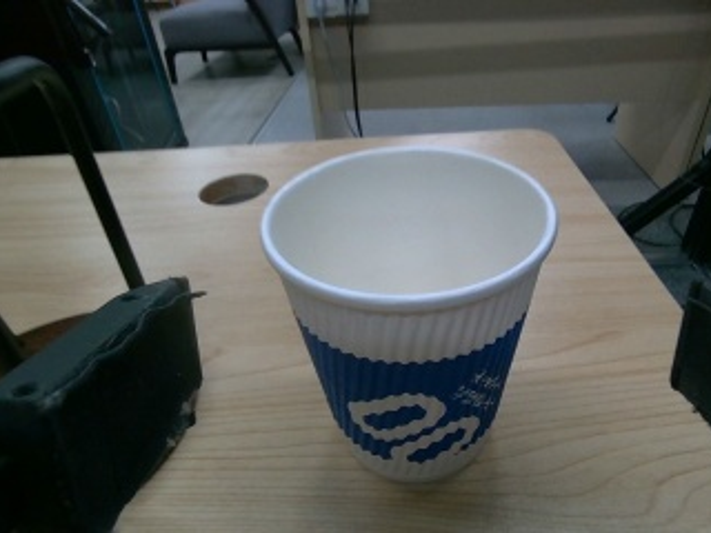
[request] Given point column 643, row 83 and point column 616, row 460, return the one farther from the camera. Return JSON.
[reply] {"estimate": "point column 643, row 83"}
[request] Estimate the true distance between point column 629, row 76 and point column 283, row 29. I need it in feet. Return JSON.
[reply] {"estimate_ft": 7.7}
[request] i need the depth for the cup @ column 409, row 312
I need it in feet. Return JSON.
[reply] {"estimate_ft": 0.3}
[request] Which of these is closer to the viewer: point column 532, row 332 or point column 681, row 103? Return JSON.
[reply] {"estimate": "point column 532, row 332"}
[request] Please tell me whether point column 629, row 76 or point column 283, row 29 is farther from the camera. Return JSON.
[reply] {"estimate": "point column 283, row 29"}
